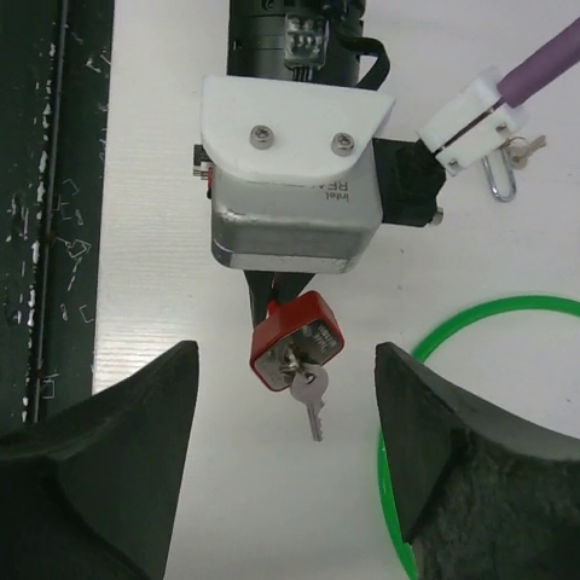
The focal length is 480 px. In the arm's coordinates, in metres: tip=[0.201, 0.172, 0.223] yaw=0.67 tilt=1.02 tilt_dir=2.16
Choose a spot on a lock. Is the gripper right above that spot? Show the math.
Lock: at (299, 332)
Going straight down, the gripper lands at: (278, 355)
Error right in the image ≈ 0.006 m
Error up in the image ≈ 0.008 m
Image right, in the arm's axes = (cos(yaw), sin(yaw)) = (cos(0.67), sin(0.67)) = (0.784, 0.621)
Image up, in the arm's axes = (-sin(yaw), cos(yaw)) = (-0.621, 0.784)
Move = error right · image right + error up · image up = 0.006 · (0.784, 0.621) + 0.008 · (-0.621, 0.784) = (0.000, 0.010) m
Goal = tip + move = (0.201, 0.172) + (0.000, 0.010) = (0.201, 0.182) m
Distance to move = √(0.000² + 0.010²) = 0.010 m
Lined up (within 0.02 m)? 0.010 < 0.02, so yes
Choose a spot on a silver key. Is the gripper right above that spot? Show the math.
Silver key: at (306, 393)
Going straight down, the gripper lands at: (278, 355)
Error right in the image ≈ 0.011 m
Error up in the image ≈ -0.014 m
Image right, in the arm's axes = (cos(yaw), sin(yaw)) = (cos(0.67), sin(0.67)) = (0.784, 0.621)
Image up, in the arm's axes = (-sin(yaw), cos(yaw)) = (-0.621, 0.784)
Move = error right · image right + error up · image up = 0.011 · (0.784, 0.621) + (-0.014) · (-0.621, 0.784) = (0.017, -0.004) m
Goal = tip + move = (0.201, 0.172) + (0.017, -0.004) = (0.218, 0.168) m
Distance to move = √(0.017² + (-0.004)²) = 0.017 m
Lined up (within 0.02 m)? 0.017 < 0.02, so yes
